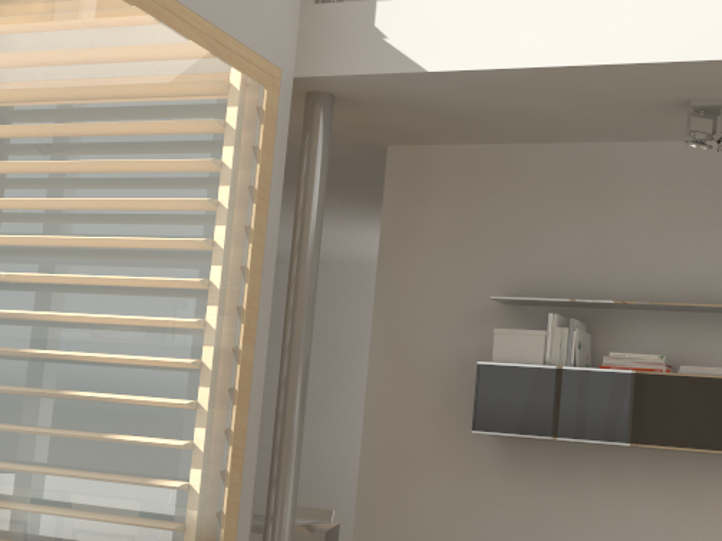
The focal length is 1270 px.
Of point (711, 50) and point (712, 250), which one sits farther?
point (712, 250)

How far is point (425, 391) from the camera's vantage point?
5896mm

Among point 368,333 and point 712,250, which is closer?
point 712,250

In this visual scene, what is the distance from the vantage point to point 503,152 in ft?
19.5

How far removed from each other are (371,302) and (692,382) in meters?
5.31

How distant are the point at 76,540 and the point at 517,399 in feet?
7.08

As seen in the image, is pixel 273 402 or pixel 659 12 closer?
pixel 659 12

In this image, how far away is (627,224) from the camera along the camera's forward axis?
5.64 m

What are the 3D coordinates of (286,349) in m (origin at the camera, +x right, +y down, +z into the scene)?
(-0.31, 0.32, 5.20)

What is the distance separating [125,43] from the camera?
13.5ft

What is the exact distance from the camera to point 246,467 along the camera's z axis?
4.89 metres

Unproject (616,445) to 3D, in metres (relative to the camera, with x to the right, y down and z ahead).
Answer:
(1.07, 0.73, 5.30)

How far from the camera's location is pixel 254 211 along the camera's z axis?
4.91 metres

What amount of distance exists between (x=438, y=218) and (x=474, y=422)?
106 centimetres

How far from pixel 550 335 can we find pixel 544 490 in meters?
0.71

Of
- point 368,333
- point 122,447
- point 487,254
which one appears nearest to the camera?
point 122,447

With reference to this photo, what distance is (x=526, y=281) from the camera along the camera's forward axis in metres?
5.78

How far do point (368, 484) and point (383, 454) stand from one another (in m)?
0.16

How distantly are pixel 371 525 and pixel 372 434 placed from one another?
1.41 ft

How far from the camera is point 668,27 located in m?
4.57

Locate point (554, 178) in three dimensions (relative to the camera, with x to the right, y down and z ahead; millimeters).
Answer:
(880, -415, 5806)

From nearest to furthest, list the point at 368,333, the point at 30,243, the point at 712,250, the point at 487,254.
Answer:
1. the point at 30,243
2. the point at 712,250
3. the point at 487,254
4. the point at 368,333

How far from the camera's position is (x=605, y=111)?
5.24 meters
